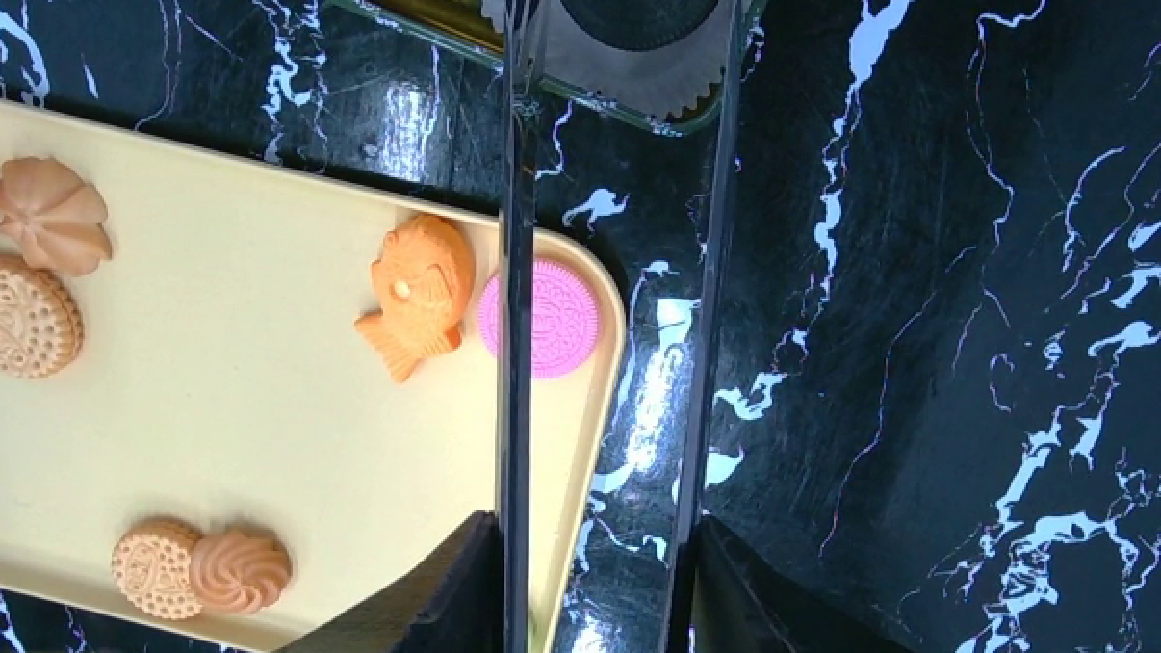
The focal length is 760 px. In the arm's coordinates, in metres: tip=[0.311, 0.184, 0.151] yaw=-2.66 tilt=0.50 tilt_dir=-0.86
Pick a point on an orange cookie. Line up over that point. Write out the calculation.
Orange cookie: at (27, 313)
Where the gripper would land: (644, 341)
Error right in the picture ≈ -0.239 m
Error up in the picture ≈ 0.010 m
Picture right, in the arm's axes = (cos(yaw), sin(yaw)) = (cos(-2.66), sin(-2.66)) = (-0.886, -0.463)
Picture up, in the arm's axes = (-sin(yaw), cos(yaw)) = (0.463, -0.886)
Move = error right × picture right + error up × picture up = -0.239 × (-0.886, -0.463) + 0.010 × (0.463, -0.886) = (0.216, 0.102) m
New position = tip + move = (0.311, 0.184) + (0.216, 0.102) = (0.527, 0.286) m
Distance to move = √(0.216² + 0.102²) = 0.239 m
Lined up already (within 0.02 m)? 0.239 ≥ 0.02, so no
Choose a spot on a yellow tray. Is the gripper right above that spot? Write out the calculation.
Yellow tray: at (224, 399)
Where the gripper would land: (644, 341)
Error right in the picture ≈ -0.172 m
Error up in the picture ≈ -0.029 m
Picture right, in the arm's axes = (cos(yaw), sin(yaw)) = (cos(-2.66), sin(-2.66)) = (-0.886, -0.463)
Picture up, in the arm's axes = (-sin(yaw), cos(yaw)) = (0.463, -0.886)
Move = error right × picture right + error up × picture up = -0.172 × (-0.886, -0.463) + (-0.029) × (0.463, -0.886) = (0.139, 0.105) m
New position = tip + move = (0.311, 0.184) + (0.139, 0.105) = (0.450, 0.289) m
Distance to move = √(0.139² + 0.105²) = 0.174 m
Lined up (within 0.02 m)? 0.174 ≥ 0.02, so no
